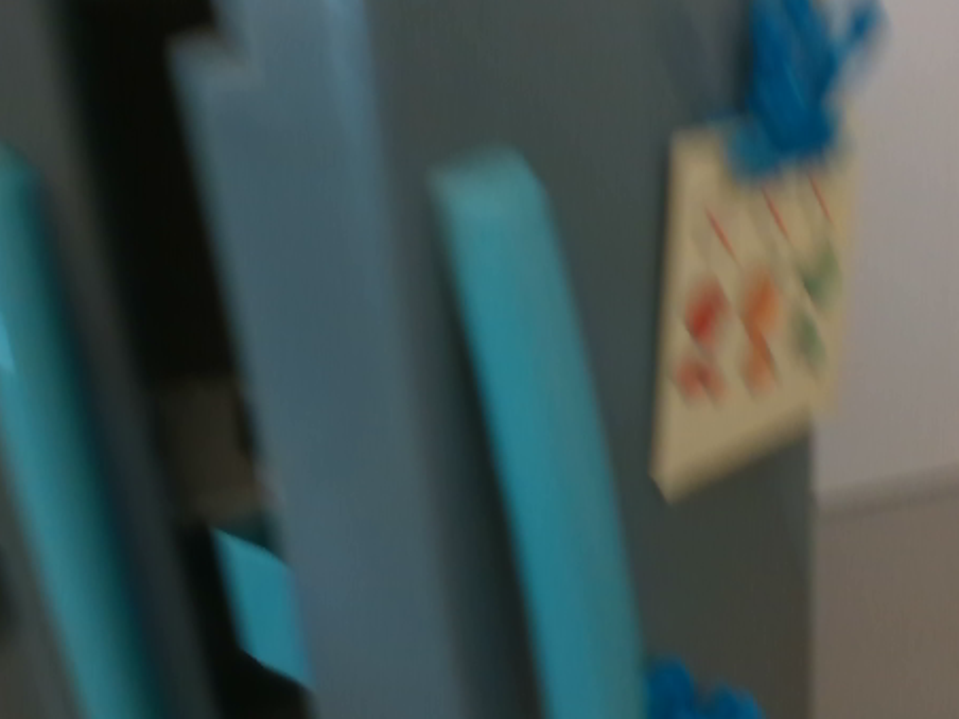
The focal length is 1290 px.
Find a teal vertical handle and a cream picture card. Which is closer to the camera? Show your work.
Teal vertical handle: at (512, 287), depth ≈ 21.8 cm
Cream picture card: at (754, 276), depth ≈ 29.9 cm
Comparison: 21.8 < 29.9
Closer: teal vertical handle
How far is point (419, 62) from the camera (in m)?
0.20
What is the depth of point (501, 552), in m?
0.24
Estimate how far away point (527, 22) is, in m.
0.23
